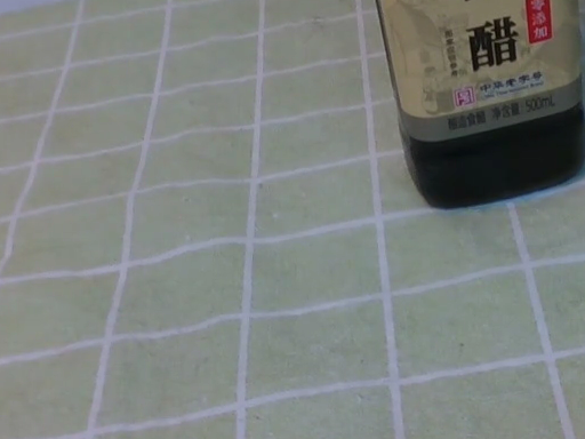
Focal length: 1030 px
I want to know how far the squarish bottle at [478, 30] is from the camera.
13.5 in
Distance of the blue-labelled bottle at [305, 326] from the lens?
Not found
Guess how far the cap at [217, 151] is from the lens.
Not visible
